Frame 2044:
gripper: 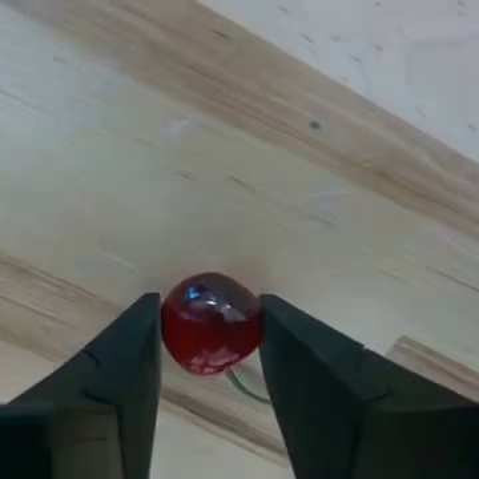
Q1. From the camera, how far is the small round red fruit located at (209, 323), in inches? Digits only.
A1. 3.9

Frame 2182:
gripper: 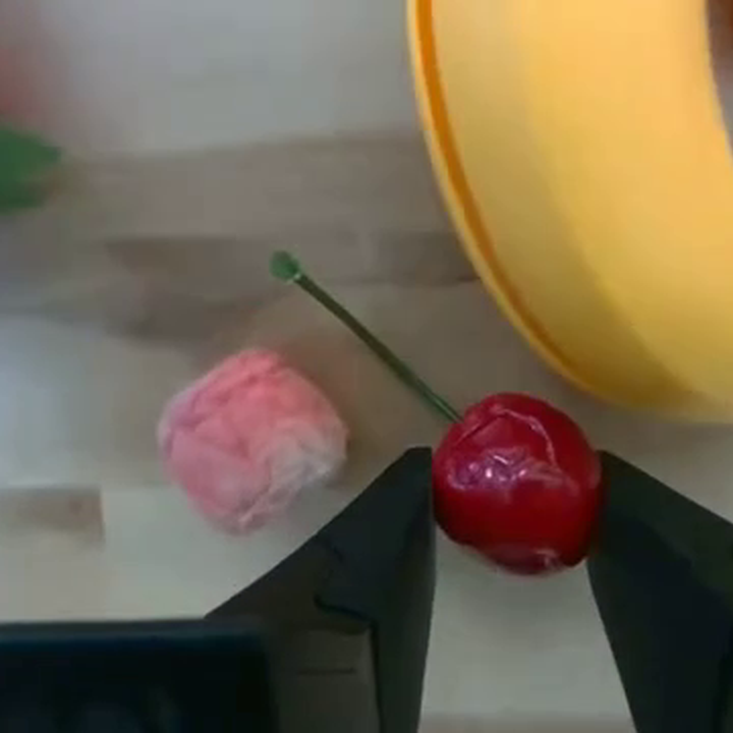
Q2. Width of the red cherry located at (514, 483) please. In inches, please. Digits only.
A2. 0.9

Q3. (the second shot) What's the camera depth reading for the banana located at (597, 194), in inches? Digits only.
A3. 2.8

